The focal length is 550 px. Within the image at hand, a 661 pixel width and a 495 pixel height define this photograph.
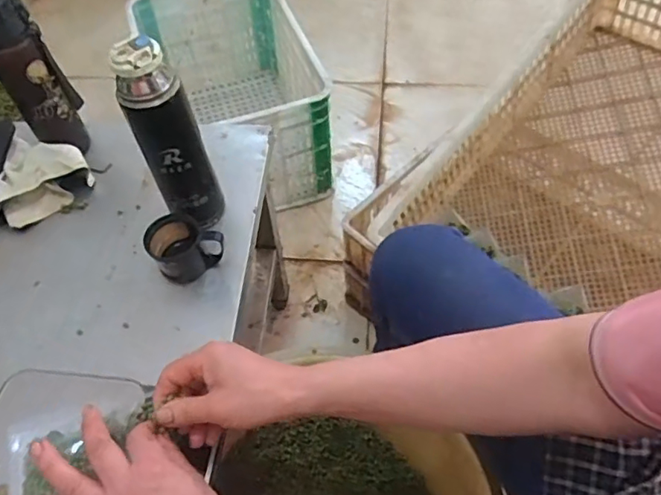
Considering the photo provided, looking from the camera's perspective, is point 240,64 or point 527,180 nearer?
point 527,180

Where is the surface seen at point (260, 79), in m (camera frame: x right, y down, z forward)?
(-0.209, -0.504, 1.645)

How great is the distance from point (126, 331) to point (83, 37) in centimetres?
169.3

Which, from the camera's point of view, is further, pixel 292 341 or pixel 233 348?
pixel 292 341

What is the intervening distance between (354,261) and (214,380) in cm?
58.7

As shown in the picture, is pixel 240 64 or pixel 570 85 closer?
pixel 570 85

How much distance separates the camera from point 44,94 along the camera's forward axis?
68.6 centimetres

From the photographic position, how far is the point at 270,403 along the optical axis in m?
0.43

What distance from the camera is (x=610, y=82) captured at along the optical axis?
1.08 m

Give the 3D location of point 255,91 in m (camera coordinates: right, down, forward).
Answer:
(-0.222, -0.460, 1.625)

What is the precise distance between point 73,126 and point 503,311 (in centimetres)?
61.1

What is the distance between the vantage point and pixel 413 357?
43.1 cm

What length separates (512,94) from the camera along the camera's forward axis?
99.1cm

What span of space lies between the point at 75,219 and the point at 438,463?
22.30 inches

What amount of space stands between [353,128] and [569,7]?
1.969ft

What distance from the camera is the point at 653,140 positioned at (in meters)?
1.01

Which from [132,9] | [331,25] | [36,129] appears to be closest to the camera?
[36,129]

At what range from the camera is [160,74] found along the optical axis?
1.744 ft

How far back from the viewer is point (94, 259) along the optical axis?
26.26 inches

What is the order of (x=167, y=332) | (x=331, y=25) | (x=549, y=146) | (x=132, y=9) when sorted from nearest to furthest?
(x=167, y=332)
(x=549, y=146)
(x=132, y=9)
(x=331, y=25)

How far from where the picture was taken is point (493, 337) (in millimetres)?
429

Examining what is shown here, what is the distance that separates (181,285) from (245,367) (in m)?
0.23

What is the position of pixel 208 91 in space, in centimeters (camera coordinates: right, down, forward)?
(-36.4, -46.4, 162.6)
